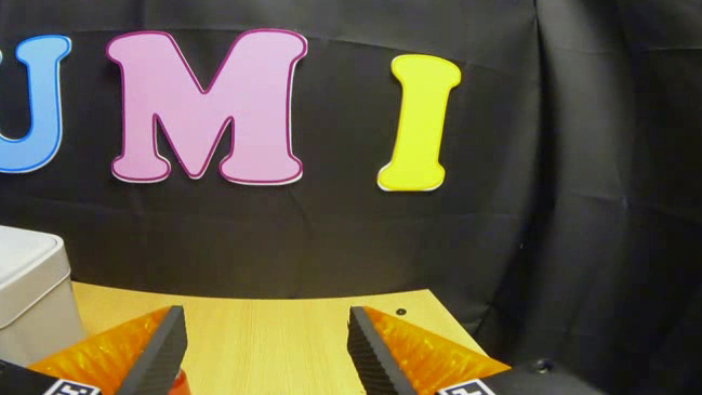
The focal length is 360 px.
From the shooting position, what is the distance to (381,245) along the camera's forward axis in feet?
2.446

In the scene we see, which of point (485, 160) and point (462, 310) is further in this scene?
point (462, 310)

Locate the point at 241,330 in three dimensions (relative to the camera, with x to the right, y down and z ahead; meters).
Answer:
(-0.193, 0.299, 0.600)

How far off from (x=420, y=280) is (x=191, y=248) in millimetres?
540

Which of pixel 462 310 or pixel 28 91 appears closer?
pixel 28 91

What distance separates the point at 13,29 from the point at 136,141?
0.391 m

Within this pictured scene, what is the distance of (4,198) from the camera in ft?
1.487

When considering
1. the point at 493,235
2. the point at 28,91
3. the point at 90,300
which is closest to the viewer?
the point at 28,91

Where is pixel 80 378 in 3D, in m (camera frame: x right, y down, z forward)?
(-0.074, 0.067, 0.067)

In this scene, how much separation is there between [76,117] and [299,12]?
1.524 ft

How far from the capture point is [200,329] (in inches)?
22.62

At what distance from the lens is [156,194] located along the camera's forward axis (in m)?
0.561

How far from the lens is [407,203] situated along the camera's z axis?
28.43 inches

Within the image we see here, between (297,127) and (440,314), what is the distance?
1.848ft

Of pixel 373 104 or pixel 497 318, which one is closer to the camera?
pixel 373 104

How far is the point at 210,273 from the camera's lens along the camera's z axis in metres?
0.663

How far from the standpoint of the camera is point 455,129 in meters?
0.696

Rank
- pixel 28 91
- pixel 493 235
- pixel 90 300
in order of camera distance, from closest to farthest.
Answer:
1. pixel 28 91
2. pixel 90 300
3. pixel 493 235

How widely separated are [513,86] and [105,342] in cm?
85.9

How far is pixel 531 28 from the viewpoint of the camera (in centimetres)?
69.2

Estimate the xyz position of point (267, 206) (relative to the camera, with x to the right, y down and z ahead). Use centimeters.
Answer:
(-15.5, 2.0, 63.3)

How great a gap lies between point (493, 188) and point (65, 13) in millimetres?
1003

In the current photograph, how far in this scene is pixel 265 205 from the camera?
631 mm
